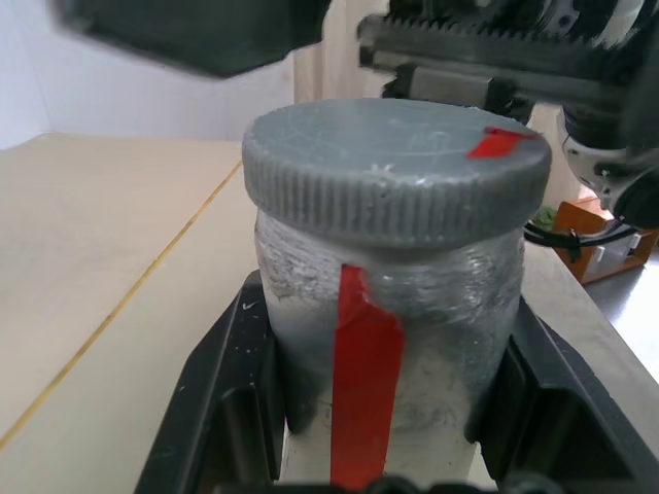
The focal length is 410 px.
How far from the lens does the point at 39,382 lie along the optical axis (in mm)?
254

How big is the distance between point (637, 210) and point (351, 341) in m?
0.273

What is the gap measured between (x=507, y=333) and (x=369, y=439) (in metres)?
0.028

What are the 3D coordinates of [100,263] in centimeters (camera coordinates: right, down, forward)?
(-21.6, 1.3, 36.8)

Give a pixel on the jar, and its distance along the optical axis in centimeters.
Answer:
[397, 340], 5.7 centimeters

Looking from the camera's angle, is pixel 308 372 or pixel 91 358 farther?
pixel 91 358

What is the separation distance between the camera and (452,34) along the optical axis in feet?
0.274

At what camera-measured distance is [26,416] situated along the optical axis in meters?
0.233

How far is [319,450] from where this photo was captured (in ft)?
0.237

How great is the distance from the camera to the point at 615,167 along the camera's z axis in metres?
0.249

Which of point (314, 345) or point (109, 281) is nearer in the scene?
point (314, 345)

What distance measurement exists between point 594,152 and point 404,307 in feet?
0.839

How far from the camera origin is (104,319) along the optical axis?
12.01 inches

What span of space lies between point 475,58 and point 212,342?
76 millimetres

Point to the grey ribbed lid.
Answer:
(397, 169)

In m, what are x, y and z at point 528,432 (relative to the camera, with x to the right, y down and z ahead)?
(0.031, 0.029, 0.063)

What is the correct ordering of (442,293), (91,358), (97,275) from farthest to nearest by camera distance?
(97,275) > (91,358) > (442,293)

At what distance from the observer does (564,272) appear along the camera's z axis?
1.244ft

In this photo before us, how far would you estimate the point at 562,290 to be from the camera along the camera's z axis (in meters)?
0.356
